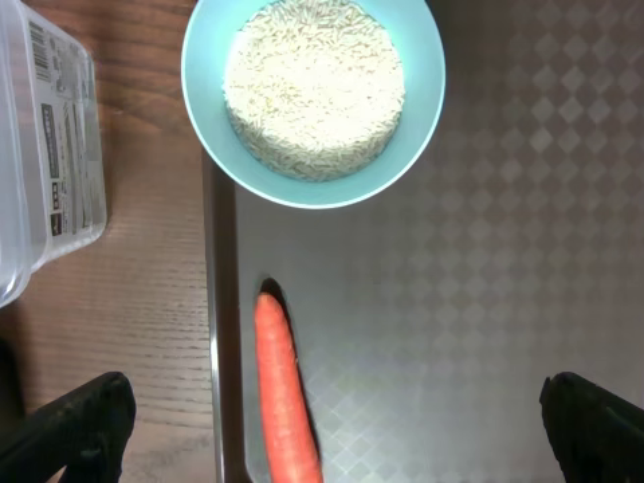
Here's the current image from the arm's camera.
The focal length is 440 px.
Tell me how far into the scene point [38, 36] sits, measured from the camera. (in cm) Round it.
18 centimetres

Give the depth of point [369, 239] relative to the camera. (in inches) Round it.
10 inches

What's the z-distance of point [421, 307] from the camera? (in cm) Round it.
27 centimetres

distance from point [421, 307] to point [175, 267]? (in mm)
150 millimetres

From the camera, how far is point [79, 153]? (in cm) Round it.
22 centimetres

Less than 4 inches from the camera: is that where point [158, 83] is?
No

